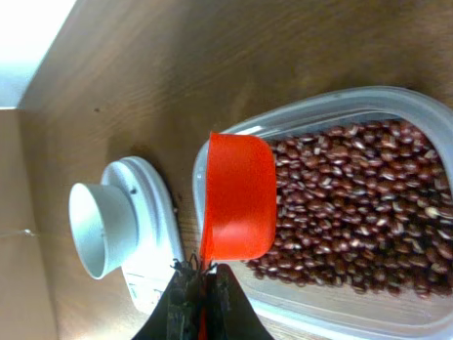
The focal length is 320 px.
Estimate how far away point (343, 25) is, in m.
0.206
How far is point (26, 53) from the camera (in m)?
0.713
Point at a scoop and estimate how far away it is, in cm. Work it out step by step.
Position in the image: (239, 209)
Edge pixels: (236, 259), (244, 135)
Span in pixels = sqrt((244 - 236)^2 + (259 - 135)^2) = 124 px
Actual span: about 5.1 cm
Depth = focal length * actual span / span in pixels = 320 * 5.1 / 124 = 13.2 cm
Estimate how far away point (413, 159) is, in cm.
14.7
